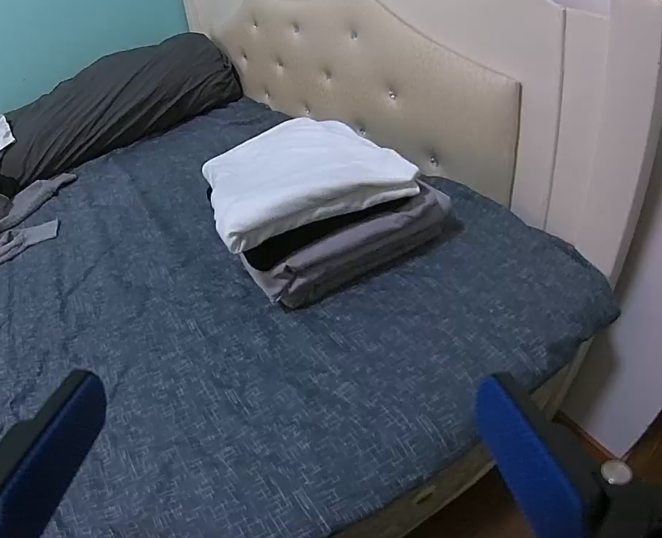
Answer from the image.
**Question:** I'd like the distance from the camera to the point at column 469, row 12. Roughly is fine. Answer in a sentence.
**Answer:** The point at column 469, row 12 has a depth from the camera of 47 centimeters.

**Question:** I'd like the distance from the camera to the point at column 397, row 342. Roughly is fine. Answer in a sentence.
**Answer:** The point at column 397, row 342 has a depth from the camera of 46 centimeters.

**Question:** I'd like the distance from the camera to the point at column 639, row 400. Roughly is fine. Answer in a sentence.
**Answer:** The point at column 639, row 400 has a depth from the camera of 56 centimeters.

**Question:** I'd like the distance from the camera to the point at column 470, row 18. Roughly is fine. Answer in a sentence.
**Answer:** The point at column 470, row 18 has a depth from the camera of 48 centimeters.

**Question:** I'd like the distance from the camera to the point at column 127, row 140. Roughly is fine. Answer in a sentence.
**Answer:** The point at column 127, row 140 has a depth from the camera of 101 centimeters.

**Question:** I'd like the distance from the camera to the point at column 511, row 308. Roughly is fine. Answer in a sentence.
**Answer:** The point at column 511, row 308 has a depth from the camera of 46 centimeters.

